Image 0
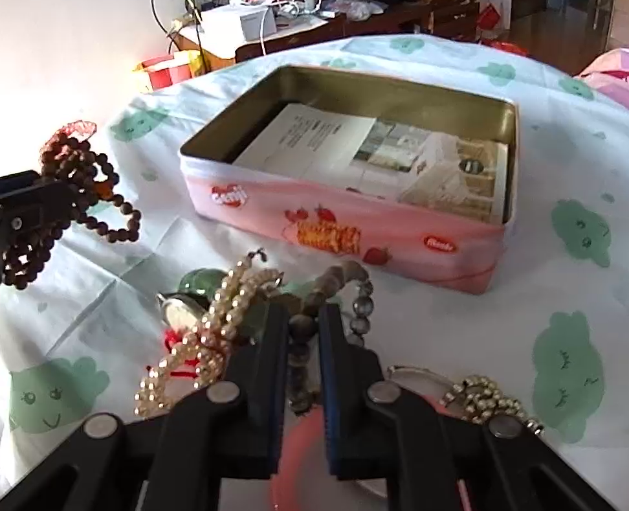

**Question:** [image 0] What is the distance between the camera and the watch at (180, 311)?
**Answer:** That's 174 millimeters.

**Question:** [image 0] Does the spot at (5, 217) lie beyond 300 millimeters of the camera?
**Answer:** no

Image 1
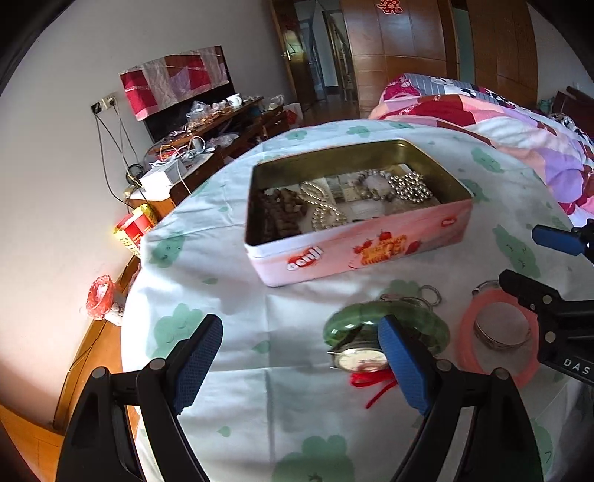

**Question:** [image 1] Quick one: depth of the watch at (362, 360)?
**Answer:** 113 millimeters, roughly.

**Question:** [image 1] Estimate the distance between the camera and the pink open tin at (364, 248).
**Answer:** Estimated at 170 millimeters.

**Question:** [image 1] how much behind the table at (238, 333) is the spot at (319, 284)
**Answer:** Roughly 26 millimeters.

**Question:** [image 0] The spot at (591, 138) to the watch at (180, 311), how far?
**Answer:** approx 358 millimeters

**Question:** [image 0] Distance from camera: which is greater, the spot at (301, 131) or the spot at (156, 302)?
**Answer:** The spot at (301, 131) is further.

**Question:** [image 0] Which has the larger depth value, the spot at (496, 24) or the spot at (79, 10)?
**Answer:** I'd go with the spot at (496, 24).

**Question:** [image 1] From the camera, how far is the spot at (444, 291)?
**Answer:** Close to 153 millimeters.

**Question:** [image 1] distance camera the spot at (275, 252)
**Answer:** Close to 162 millimeters.

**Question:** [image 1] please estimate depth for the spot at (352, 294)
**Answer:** About 170 millimeters.

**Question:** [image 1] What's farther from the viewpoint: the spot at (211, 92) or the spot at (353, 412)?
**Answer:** It would be the spot at (211, 92).

